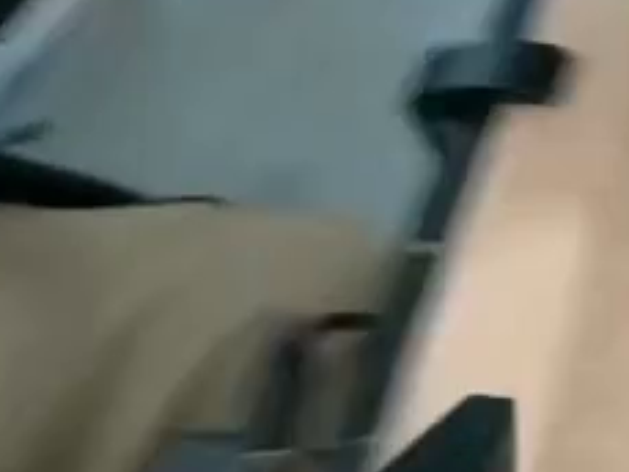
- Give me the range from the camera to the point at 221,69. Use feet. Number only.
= 6.3
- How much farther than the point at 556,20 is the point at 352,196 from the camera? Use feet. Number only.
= 3.8
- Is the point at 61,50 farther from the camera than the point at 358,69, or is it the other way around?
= point at 61,50
